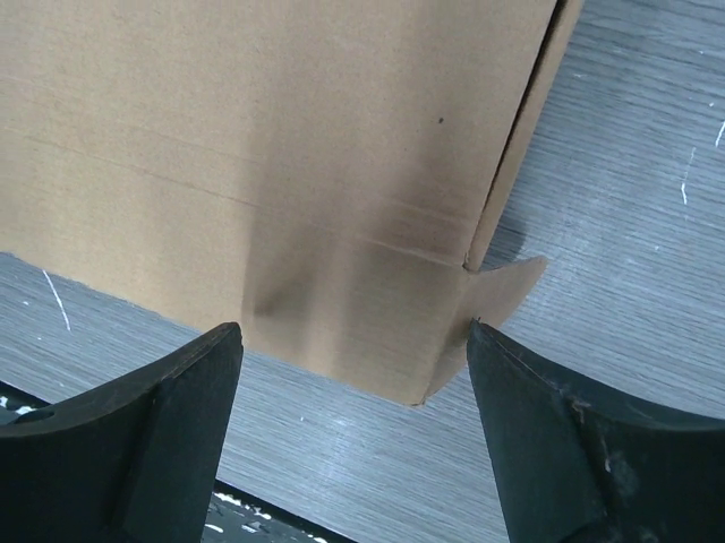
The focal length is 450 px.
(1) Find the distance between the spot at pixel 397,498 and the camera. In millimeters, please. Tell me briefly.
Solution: I'd say 244 millimeters.
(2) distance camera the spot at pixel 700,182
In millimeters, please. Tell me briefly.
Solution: Roughly 163 millimeters.
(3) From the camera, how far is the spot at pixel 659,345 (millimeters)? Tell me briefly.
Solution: Close to 185 millimeters.
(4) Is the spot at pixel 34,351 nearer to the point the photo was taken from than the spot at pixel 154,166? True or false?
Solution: False.
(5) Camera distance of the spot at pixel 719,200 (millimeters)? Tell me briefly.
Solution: Somewhere near 163 millimeters.
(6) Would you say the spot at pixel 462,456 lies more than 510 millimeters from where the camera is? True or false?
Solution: False.
